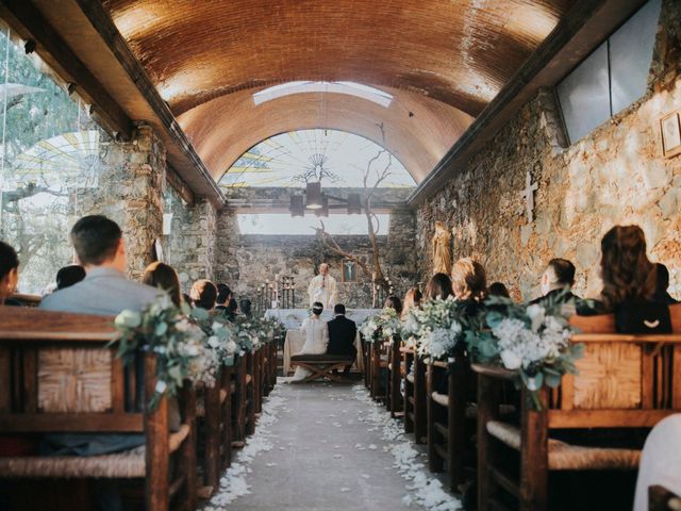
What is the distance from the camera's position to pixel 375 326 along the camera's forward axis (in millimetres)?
8102

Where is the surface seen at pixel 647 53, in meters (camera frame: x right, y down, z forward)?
(2.75, -1.80, 5.59)

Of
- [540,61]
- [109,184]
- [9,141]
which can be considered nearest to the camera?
[9,141]

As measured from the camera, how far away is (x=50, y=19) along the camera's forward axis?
5.23 metres

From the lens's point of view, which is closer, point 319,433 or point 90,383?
point 90,383

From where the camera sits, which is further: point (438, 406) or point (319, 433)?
point (319, 433)

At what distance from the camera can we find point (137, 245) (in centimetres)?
806

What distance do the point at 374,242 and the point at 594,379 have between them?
13.2 meters

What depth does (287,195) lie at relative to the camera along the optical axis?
16.4 m

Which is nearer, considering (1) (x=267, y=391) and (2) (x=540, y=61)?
(2) (x=540, y=61)

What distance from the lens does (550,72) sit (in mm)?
7082

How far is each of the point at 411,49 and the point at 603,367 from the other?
21.3ft

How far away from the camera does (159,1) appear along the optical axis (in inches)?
245

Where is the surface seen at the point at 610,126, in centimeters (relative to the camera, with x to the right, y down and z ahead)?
(268, -128, 621)

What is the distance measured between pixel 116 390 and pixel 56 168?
186 inches

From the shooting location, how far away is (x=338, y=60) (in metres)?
8.98

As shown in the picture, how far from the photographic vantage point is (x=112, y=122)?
24.4 ft

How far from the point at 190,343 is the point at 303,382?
7.39 meters

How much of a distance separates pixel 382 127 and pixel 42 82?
1032 cm

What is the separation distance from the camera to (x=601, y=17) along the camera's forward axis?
18.8ft

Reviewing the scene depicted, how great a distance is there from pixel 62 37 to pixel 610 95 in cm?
535

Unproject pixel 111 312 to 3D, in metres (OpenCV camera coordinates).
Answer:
(-1.00, 0.25, 2.72)

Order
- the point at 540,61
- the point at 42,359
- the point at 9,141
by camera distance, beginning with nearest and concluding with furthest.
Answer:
the point at 42,359 < the point at 9,141 < the point at 540,61
